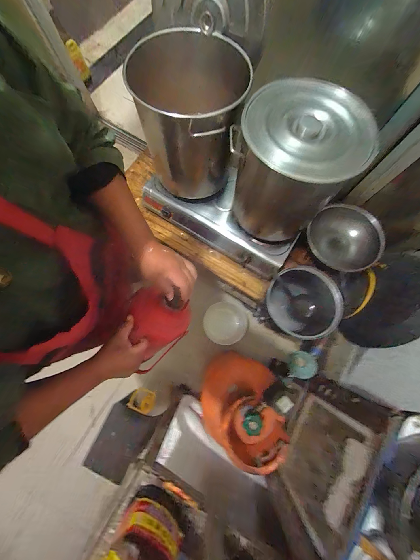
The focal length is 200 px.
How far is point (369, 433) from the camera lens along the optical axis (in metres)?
0.470

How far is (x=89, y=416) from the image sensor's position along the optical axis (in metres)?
1.105

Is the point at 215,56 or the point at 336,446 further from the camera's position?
the point at 215,56

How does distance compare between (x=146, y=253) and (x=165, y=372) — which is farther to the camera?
(x=165, y=372)

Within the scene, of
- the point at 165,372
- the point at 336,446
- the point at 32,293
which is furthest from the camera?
the point at 165,372

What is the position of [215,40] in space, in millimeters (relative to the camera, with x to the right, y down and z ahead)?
(16, -771, 656)

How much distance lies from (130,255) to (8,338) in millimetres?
226

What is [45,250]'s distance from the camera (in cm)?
24.1

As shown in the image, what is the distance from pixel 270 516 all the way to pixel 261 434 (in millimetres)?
275

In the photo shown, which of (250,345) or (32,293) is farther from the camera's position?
(250,345)

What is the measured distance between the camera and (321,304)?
2.822ft

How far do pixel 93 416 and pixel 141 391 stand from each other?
1.501 ft

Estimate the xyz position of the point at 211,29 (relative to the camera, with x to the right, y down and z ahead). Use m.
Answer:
(0.005, -0.778, 0.634)

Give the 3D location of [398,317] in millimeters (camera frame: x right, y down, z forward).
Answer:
(866, 172, 936)

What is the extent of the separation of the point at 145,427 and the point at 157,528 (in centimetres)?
59.3

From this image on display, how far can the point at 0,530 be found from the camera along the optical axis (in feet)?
3.295

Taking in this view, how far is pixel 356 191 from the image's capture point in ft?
3.052

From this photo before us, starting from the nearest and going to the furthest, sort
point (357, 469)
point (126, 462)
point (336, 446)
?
point (357, 469) < point (336, 446) < point (126, 462)

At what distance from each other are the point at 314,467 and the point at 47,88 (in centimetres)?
93.4

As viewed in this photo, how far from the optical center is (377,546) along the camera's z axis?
1.258 feet

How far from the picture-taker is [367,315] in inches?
40.26

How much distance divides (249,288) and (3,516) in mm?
1720

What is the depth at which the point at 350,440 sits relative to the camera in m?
0.496
